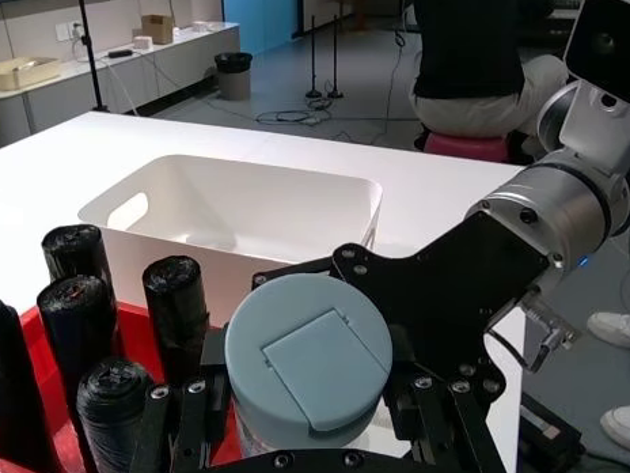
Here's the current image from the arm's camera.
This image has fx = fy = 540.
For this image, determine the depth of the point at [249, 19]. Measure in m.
It's roughly 4.623 m from the lens.
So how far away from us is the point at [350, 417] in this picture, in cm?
Close to 15.8 cm.
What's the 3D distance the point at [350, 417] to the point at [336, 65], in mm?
Around 4392 mm.
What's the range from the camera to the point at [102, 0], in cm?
Estimated at 322.9 cm.
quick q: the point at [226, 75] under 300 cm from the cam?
no
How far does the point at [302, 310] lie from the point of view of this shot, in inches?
It's 6.6 in away.
